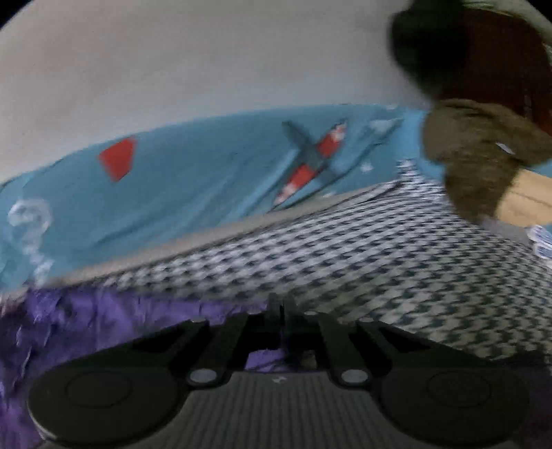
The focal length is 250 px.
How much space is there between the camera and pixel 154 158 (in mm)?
321

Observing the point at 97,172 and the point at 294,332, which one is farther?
the point at 97,172

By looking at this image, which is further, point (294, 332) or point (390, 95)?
point (390, 95)

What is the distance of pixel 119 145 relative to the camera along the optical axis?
0.998 feet

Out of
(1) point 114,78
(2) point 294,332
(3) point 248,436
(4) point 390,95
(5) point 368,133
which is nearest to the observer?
(3) point 248,436

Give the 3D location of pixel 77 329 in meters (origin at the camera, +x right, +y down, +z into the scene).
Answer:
(-0.209, 0.093, 0.195)

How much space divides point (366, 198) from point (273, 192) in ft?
0.538

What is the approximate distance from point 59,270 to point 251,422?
399mm

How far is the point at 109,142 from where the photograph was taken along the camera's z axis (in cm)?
30.5

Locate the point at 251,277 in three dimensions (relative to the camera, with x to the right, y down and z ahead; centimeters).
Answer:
(-2.9, 4.1, 27.8)

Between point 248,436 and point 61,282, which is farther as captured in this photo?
point 61,282

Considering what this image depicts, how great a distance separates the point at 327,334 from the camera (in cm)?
7.9

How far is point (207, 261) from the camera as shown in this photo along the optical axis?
30.8cm

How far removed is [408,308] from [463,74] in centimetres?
55.9

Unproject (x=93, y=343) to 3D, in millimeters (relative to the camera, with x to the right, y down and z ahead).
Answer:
(-176, 98, 185)

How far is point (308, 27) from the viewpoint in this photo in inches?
15.80

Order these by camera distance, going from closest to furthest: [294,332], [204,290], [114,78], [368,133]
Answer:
[294,332] → [204,290] → [114,78] → [368,133]

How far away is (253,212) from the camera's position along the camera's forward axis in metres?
0.387

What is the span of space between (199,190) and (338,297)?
9.43 inches

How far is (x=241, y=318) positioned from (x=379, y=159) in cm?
46.4

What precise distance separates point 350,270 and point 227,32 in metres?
0.452

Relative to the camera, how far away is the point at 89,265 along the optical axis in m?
0.299

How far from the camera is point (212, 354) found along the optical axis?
65 millimetres
